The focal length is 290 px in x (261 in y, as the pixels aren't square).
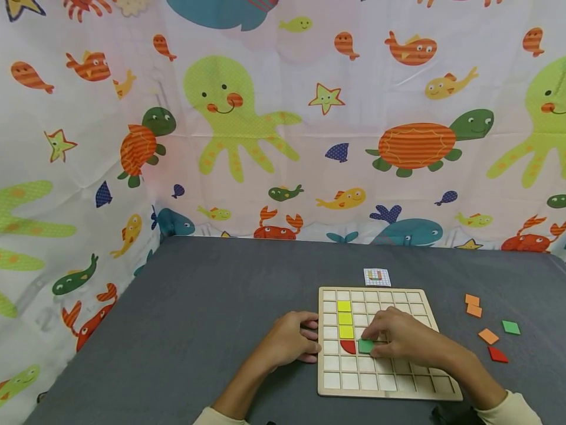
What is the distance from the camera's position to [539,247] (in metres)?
0.656

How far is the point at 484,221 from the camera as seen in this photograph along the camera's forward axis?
633 mm

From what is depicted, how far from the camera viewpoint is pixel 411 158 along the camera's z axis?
1.880ft

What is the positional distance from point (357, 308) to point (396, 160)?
1.140ft

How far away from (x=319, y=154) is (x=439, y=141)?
0.240 m

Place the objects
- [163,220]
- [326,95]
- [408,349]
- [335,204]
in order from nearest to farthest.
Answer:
[408,349] → [326,95] → [335,204] → [163,220]

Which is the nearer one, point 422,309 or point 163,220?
point 422,309

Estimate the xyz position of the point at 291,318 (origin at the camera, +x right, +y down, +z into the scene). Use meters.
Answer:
(0.014, 0.195, 0.477)

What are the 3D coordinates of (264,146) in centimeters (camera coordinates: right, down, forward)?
(-3.7, -15.6, 61.0)

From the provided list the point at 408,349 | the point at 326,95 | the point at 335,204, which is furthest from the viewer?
the point at 335,204

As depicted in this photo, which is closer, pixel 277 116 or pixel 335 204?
pixel 277 116

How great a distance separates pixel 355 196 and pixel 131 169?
481 mm

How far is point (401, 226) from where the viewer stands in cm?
68.8

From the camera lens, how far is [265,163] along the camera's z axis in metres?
0.635

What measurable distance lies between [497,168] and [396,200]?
0.211 meters

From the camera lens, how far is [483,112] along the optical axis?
1.614ft

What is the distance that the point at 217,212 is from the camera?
74.9 cm

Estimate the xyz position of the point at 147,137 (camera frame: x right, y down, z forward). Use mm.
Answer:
(-299, -185, 666)

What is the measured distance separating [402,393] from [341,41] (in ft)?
2.084

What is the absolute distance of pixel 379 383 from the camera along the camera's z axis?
17.60 inches

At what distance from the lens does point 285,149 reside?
60.7 cm

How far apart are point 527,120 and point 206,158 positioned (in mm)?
638
